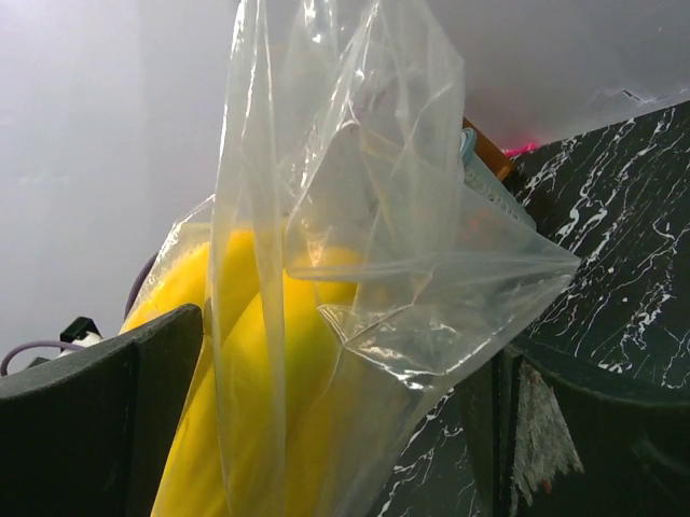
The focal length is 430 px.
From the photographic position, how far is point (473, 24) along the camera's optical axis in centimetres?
67.4

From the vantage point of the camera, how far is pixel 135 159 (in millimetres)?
830

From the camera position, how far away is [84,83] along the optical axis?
0.798 metres

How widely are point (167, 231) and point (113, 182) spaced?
0.137m

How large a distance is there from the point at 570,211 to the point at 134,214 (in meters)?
0.778

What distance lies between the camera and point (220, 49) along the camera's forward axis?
827 millimetres

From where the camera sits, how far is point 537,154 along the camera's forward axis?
30.27 inches

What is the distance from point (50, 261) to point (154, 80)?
41.2cm

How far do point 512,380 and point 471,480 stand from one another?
15.08 inches

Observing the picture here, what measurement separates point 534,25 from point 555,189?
23.6cm

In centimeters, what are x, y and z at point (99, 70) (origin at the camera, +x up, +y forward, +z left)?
(36.6, 79.9, 46.9)

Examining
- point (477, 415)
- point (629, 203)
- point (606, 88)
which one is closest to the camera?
point (477, 415)

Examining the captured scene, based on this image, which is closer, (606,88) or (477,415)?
(477,415)

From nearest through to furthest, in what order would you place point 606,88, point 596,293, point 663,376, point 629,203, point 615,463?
point 615,463 → point 663,376 → point 596,293 → point 629,203 → point 606,88

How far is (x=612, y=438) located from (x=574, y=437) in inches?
0.40

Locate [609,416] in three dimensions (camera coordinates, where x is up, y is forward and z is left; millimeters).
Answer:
(-23, 63, -39)

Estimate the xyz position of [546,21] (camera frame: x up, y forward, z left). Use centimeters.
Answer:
(33.4, 57.9, -27.7)

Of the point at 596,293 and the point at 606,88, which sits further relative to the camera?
the point at 606,88

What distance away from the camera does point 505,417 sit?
96 millimetres

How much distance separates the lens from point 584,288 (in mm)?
455

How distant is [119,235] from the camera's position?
0.844 meters

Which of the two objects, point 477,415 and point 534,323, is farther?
point 534,323

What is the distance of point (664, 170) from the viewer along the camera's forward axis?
470mm
